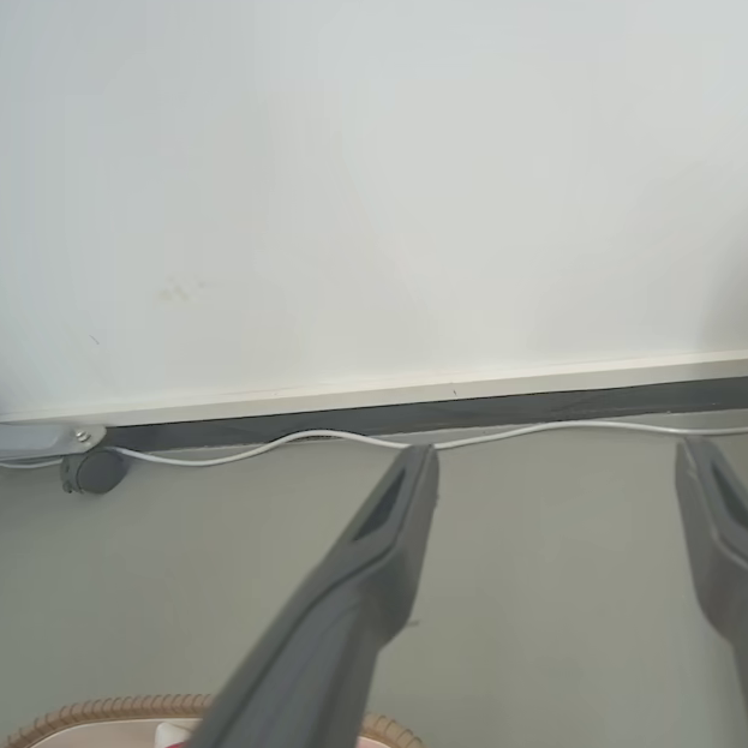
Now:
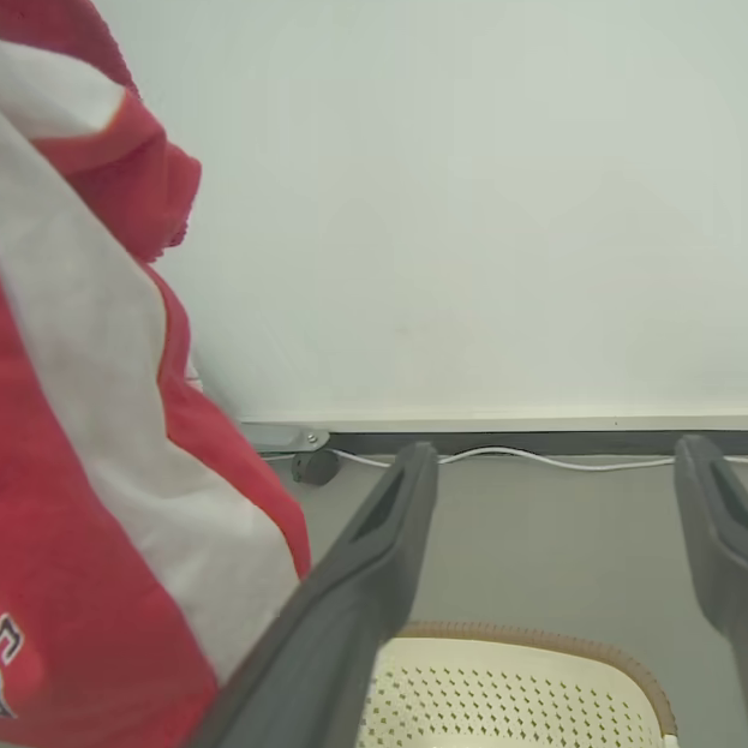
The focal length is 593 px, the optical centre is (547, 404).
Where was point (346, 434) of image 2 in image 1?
[127, 427]
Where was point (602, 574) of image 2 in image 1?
[435, 579]
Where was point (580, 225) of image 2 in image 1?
[362, 136]
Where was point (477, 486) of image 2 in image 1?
[296, 478]
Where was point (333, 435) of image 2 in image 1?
[110, 430]
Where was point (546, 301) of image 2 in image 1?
[340, 243]
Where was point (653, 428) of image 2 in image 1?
[497, 393]
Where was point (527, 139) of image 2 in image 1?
[267, 15]
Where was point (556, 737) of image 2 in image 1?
out of view
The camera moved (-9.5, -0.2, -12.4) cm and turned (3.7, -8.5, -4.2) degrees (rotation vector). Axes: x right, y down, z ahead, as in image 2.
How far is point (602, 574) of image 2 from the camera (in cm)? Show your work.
Match in image 1: (435, 579)
Lens distortion: small
With the camera's turn undone = (435, 579) rotated by (-3.7, 8.5, 4.2) degrees = (509, 612)
Parallax in x = 509 - 602 = -93 px
Pixels from centre = 509 - 547 = -38 px
Depth = (focal length * move right - pixels from centre * move ahead) / parallax = (593 * (-9.5) - (-38) * (-12.4)) / (-93) = (-5633.5 - 471.2) / (-93) = -6104.7 / (-93) = 65.6 cm
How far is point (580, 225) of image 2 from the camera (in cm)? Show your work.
Match in image 1: (362, 136)
Lens distortion: small
With the camera's turn undone = (362, 136) rotated by (-3.7, 8.5, 4.2) degrees = (476, 180)
Parallax in x = 476 - 580 = -104 px
Pixels from centre = 476 - 547 = -71 px
Depth = (focal length * move right - pixels from centre * move ahead) / parallax = (593 * (-9.5) - (-71) * (-12.4)) / (-104) = (-5633.5 - 880.4) / (-104) = -6513.9 / (-104) = 62.6 cm
